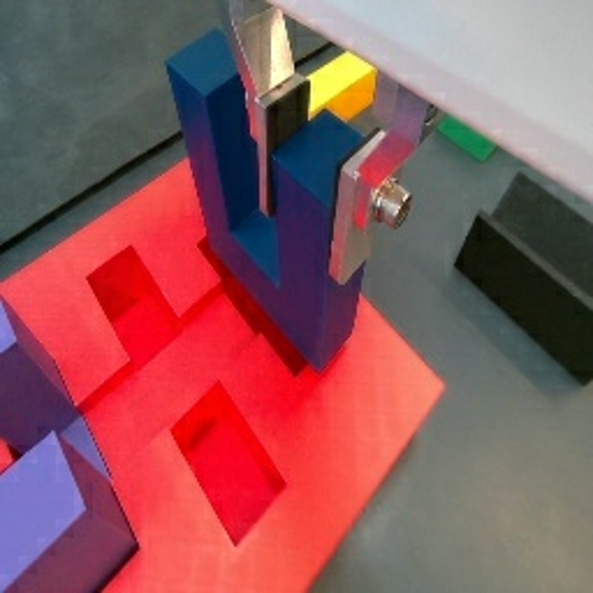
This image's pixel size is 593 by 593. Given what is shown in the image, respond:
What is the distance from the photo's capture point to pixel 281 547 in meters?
0.175

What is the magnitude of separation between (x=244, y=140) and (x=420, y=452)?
0.632 ft

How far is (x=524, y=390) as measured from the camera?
0.272 metres

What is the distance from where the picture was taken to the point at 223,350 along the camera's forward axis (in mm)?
231

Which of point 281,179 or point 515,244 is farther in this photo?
point 515,244

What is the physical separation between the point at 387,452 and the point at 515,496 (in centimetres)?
11.2

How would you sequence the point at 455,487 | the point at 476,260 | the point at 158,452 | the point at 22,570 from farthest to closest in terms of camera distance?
1. the point at 476,260
2. the point at 455,487
3. the point at 158,452
4. the point at 22,570

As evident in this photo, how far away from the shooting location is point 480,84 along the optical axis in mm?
63

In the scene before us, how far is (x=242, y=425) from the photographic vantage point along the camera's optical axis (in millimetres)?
215

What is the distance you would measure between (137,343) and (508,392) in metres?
0.277

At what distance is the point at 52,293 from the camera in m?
0.235

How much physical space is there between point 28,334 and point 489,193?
0.396 m

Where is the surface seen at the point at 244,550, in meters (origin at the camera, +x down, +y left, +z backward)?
(0.091, 0.022, -0.174)

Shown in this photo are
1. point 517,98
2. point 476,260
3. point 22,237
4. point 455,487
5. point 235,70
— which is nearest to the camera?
point 517,98

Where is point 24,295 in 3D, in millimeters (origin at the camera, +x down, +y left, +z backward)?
(-2, 172, -233)

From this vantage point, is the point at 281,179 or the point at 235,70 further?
the point at 235,70

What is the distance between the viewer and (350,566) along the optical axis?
0.219 m

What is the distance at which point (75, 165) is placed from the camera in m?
0.338

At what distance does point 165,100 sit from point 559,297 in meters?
0.378

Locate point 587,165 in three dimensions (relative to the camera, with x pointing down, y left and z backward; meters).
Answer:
(-0.016, -0.048, -0.057)

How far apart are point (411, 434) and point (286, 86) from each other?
0.150 meters

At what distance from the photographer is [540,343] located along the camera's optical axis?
0.289 m

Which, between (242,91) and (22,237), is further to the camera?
(22,237)
